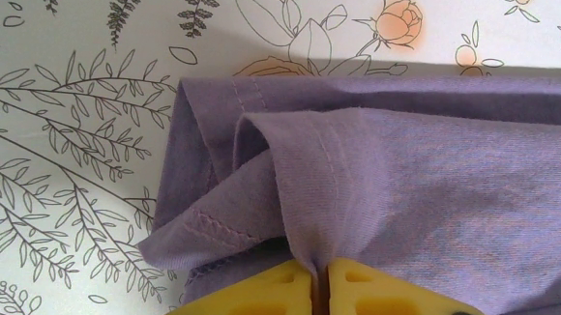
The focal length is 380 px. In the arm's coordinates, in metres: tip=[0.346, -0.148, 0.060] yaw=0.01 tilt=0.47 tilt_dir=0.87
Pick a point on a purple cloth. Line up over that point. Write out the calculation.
Purple cloth: pixel (469, 188)
Spot straight below the gripper: (280, 220)
Offset right in the image ≈ 0.058 m
Offset up in the image ≈ 0.012 m
Image right, in the arm's axes = (cos(yaw), sin(yaw)) = (cos(0.01), sin(0.01)) = (1.000, 0.010)
Image up, in the arm's axes = (-sin(yaw), cos(yaw)) = (-0.010, 1.000)
Move = offset right × image right + offset up × image up = 0.058 × (1.000, 0.010) + 0.012 × (-0.010, 1.000) = (0.058, 0.013) m
New position = tip + move = (0.346, -0.148) + (0.058, 0.013) = (0.404, -0.135) m
Distance to move = √(0.058² + 0.013²) = 0.059 m
Lined up before moving (within 0.02 m)? 0.059 ≥ 0.02, so no
